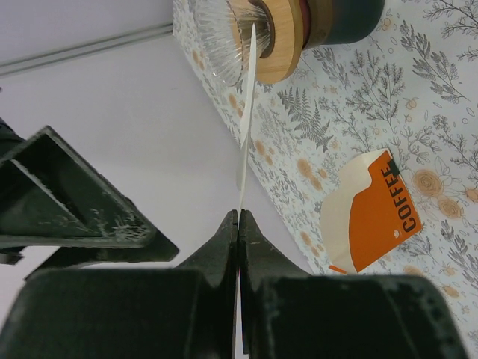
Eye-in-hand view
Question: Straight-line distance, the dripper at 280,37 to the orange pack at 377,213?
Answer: Roughly 25.6 cm.

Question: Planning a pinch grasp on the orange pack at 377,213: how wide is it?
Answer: Roughly 13.4 cm.

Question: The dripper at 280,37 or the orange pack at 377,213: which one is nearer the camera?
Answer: The dripper.

